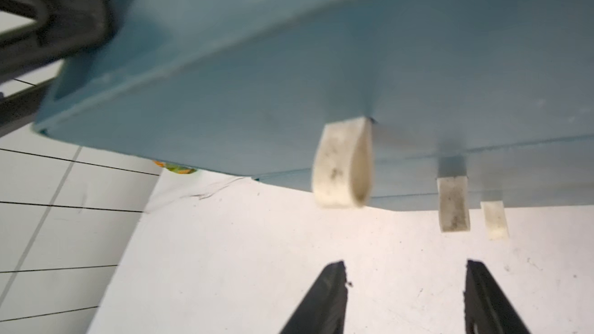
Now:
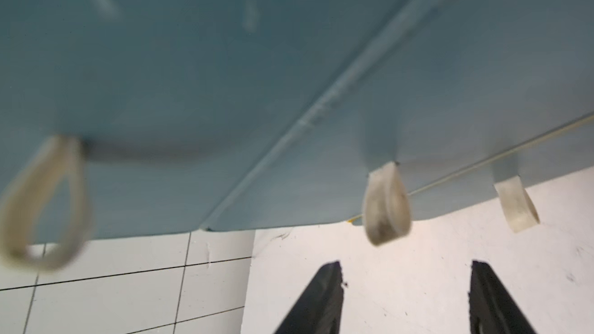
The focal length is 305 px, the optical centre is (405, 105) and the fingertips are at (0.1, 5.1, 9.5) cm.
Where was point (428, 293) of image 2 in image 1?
[380, 270]
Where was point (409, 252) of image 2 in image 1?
[367, 233]
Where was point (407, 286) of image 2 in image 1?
[358, 262]
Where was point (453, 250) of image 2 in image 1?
[412, 237]
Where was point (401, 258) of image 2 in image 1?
[356, 237]
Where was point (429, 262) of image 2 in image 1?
[386, 244]
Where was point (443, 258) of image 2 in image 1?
[400, 242]
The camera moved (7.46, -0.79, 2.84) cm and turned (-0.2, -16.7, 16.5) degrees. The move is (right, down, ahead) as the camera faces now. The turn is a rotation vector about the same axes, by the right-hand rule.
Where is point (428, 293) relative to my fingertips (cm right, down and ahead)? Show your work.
In image 1: (380, 270)
Lens distortion: small
With the camera's turn undone = (380, 270) rotated by (0.2, 16.7, -16.5) degrees = (519, 263)
Parallax in x = 519 - 428 = 91 px
Pixels from centre = 519 - 405 = 114 px
Depth = (focal length · move right - pixels from centre · move ahead) / parallax = (305 · 7.46 - 114 · 2.84) / 91 = (2275.3 - 323.76) / 91 = 1951.54 / 91 = 21.4 cm
Right of the camera ≈ 1.7 cm
Down from the camera ≈ 12.3 cm
Offset = (right, down, depth) - fingertips = (1.7, 12.3, 21.4) - (0.1, 5.1, 9.5) = (1.6, 7.2, 11.9) cm
Between the fingers? no
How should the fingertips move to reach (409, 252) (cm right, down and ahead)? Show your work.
In image 1: (367, 233)
Lens distortion: small
With the camera's turn undone = (367, 233) rotated by (0.2, 16.7, -16.5) degrees = (494, 227)
Parallax in x = 494 - 409 = 85 px
Pixels from centre = 494 - 405 = 89 px
Depth = (focal length · move right - pixels from centre · move ahead) / parallax = (305 · 7.46 - 89 · 2.84) / 85 = (2275.3 - 252.76) / 85 = 2022.54 / 85 = 23.8 cm
Right of the camera ≈ 0.4 cm
Down from the camera ≈ 10.7 cm
Offset = (right, down, depth) - fingertips = (0.4, 10.7, 23.8) - (0.1, 5.1, 9.5) = (0.3, 5.6, 14.3) cm
Between the fingers? no
